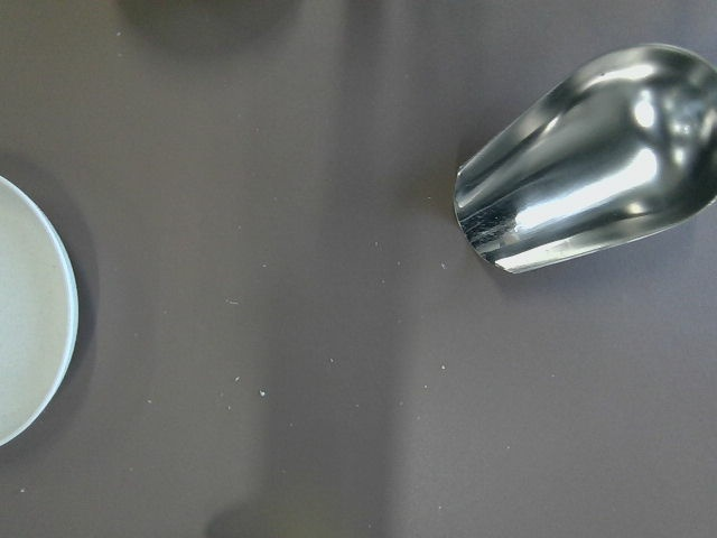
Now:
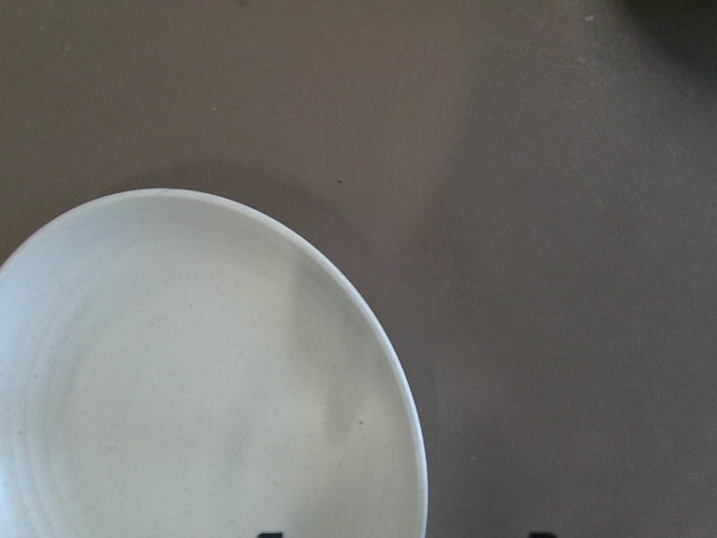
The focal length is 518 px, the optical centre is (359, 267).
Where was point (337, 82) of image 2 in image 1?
[8, 89]
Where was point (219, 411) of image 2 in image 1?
out of view
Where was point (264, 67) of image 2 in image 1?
out of view
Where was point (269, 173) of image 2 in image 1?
out of view
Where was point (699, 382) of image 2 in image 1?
[203, 192]
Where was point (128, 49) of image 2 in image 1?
out of view
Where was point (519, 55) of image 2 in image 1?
[90, 56]
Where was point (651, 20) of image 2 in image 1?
[143, 26]
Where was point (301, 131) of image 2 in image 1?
out of view
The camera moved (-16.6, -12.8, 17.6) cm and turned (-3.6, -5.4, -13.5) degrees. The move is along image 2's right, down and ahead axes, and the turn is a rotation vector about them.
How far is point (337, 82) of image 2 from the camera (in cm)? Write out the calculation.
In image 1: (8, 89)
Lens distortion: small
Without the rotation = (8, 89) rotated by (3.6, 5.4, 13.5) degrees = (119, -8)
Disparity in x = 119 - 337 = -218 px
Pixels from centre = 119 - 359 = -240 px
Depth = (focal length * move right - pixels from centre * move ahead) / disparity = (518 * (-16.6) - (-240) * 17.6) / (-218) = (-8598.8 - (-4224)) / (-218) = -4374.8 / (-218) = 20.1 cm
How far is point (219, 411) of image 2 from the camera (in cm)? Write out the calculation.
In image 1: out of view, so can't triangulate
Depth by eye: about 21.0 cm
